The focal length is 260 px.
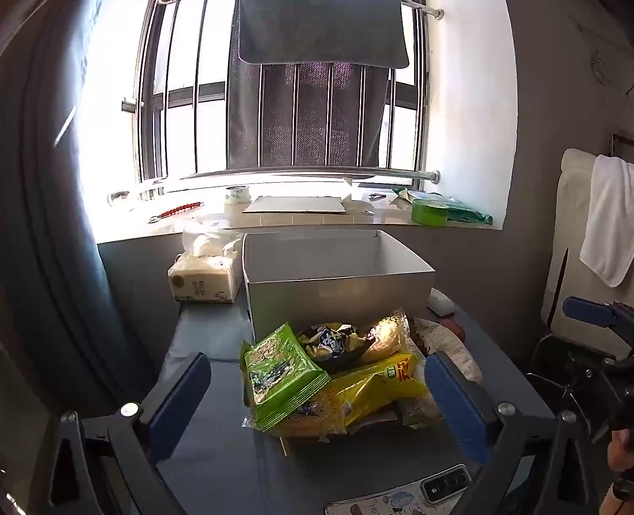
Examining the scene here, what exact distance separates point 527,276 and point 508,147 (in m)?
0.50

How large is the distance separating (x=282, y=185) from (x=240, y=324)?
68.6 centimetres

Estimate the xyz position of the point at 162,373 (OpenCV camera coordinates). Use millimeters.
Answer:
(-233, 168, 309)

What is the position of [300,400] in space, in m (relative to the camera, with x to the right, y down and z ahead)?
(-0.015, 0.122, 0.199)

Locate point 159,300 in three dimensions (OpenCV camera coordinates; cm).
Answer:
(-40.6, 10.4, 57.4)

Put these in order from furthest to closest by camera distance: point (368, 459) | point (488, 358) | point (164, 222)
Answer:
point (164, 222), point (488, 358), point (368, 459)

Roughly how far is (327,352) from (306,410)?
8.4 centimetres

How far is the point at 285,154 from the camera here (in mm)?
928

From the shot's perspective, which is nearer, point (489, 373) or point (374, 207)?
point (489, 373)

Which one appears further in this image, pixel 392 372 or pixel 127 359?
pixel 127 359

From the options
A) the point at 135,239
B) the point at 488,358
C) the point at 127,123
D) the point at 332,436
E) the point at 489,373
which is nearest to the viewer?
the point at 332,436

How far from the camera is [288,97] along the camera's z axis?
32.66 inches

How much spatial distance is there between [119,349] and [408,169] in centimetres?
125.6

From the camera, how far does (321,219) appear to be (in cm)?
62.7

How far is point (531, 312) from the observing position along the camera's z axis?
0.85m

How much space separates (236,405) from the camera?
10.94 inches

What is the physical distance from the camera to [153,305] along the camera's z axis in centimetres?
57.7

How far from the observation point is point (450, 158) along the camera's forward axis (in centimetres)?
90.7

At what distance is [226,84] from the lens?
75.5 centimetres

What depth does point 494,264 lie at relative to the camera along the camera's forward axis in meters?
0.71

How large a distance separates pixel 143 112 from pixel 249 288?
3.278 feet

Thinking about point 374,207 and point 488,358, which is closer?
point 488,358

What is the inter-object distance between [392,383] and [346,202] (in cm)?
64.2
